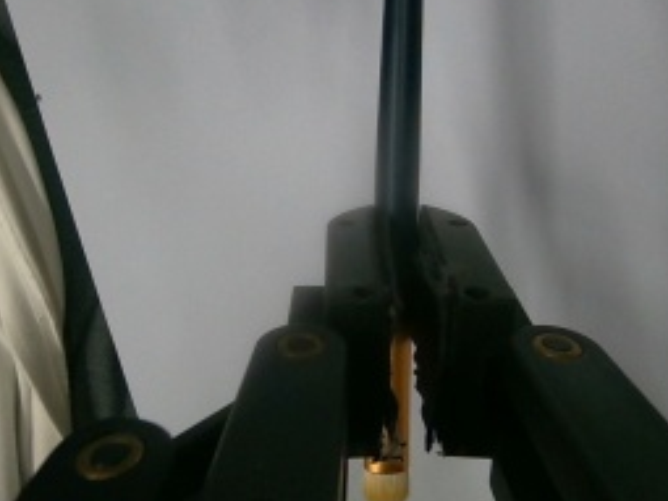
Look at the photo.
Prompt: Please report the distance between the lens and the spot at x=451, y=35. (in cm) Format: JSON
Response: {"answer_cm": 15.7}

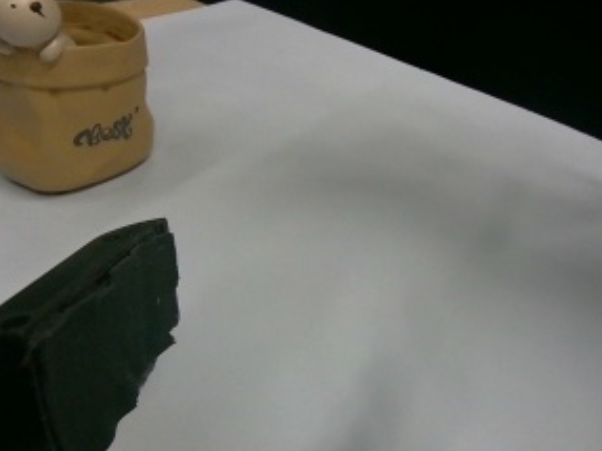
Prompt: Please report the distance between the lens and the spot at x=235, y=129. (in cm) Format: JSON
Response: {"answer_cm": 34.1}

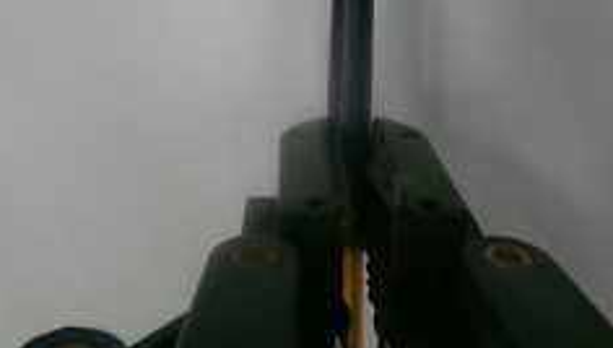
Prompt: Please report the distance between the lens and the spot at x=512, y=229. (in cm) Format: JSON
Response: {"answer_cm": 13.6}

